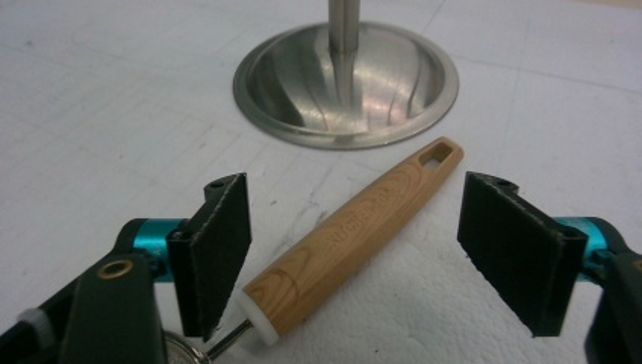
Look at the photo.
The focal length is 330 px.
Input: What's the wooden handle's width (cm)? Return JSON.
Output: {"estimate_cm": 2.1}
